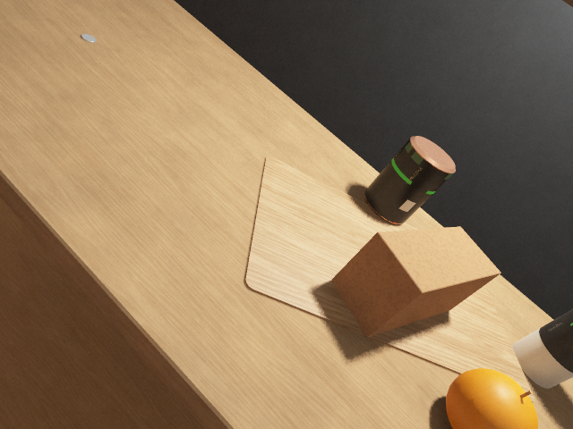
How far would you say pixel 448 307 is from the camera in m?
0.480

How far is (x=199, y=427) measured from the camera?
3.768 feet

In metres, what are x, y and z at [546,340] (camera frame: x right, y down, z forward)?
(0.304, 0.148, 0.487)

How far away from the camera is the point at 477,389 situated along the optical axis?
13.90 inches

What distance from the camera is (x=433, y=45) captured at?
0.868m

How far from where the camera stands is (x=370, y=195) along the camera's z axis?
58.7 cm

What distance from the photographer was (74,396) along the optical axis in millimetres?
1040

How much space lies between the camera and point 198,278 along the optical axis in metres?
0.349

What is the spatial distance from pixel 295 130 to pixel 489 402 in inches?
17.87

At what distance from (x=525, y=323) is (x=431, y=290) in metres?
0.319

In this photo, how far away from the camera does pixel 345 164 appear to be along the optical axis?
0.655 m

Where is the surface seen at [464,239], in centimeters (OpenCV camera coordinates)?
(20.4, 2.8, 47.5)

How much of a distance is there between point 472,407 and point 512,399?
33 mm

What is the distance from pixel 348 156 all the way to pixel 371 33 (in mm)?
401

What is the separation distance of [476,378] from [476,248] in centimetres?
16.3

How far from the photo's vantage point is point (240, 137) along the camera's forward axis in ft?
1.806

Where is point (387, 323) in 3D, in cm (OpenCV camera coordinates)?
(9.5, 10.3, 38.8)

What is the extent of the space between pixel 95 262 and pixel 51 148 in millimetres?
133
